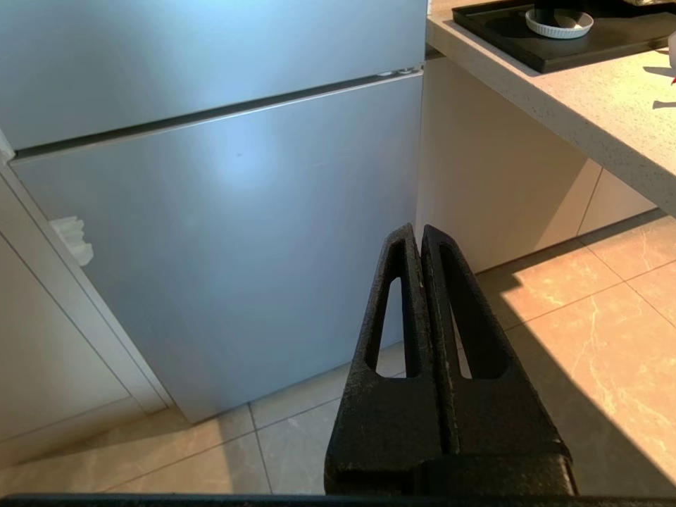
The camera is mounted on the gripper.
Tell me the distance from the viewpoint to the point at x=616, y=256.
152.9 cm.
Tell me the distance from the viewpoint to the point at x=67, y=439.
118.9 cm.
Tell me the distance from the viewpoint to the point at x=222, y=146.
73.1 cm.
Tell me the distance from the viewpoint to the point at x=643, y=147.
47.4 cm.
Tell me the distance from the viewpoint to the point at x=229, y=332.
101.6 cm.
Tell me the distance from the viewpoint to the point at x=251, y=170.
77.4 cm.
